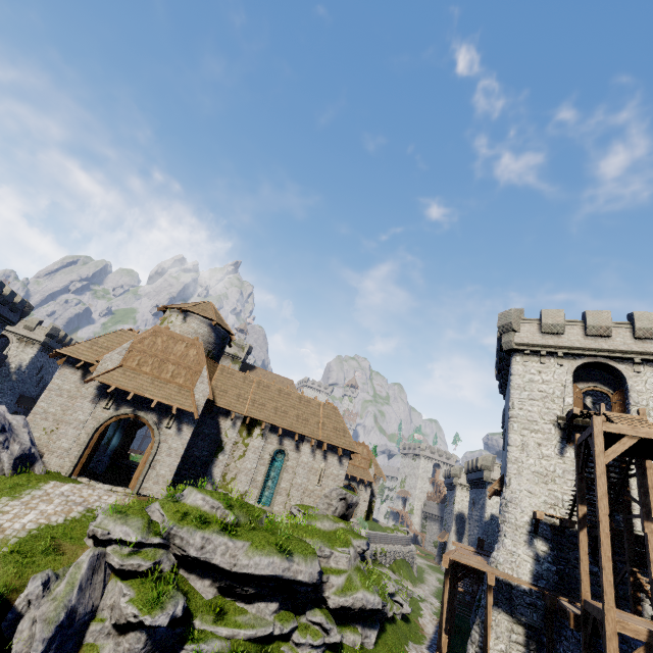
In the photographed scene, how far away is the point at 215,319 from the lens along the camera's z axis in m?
25.3

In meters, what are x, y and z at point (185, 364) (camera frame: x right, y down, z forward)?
(-8.95, 2.42, 20.69)

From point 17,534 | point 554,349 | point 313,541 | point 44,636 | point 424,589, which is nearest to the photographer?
point 44,636

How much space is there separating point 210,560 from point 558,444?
2056 centimetres

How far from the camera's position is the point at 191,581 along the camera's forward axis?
13102 millimetres

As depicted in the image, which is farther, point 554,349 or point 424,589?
point 424,589

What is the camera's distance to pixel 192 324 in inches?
976

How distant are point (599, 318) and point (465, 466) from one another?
1550 inches

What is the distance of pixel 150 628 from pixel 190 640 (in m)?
1.97

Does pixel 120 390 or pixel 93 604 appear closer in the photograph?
pixel 93 604

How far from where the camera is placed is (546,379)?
73.5ft

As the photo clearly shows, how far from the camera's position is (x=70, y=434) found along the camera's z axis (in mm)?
17609

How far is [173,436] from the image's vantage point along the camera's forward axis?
19.3m

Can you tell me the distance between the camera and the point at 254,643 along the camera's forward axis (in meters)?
13.3

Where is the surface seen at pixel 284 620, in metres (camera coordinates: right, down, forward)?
(-1.85, 12.85, 14.25)

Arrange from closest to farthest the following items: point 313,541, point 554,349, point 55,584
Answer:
point 55,584 → point 313,541 → point 554,349

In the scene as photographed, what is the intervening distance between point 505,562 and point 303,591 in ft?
38.6

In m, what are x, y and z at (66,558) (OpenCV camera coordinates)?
(-9.43, 8.43, 11.85)

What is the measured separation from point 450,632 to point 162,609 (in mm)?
21328

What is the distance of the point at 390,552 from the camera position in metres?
35.7

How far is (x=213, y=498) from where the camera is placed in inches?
590

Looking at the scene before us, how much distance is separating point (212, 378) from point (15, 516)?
42.5ft

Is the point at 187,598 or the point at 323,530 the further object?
the point at 323,530
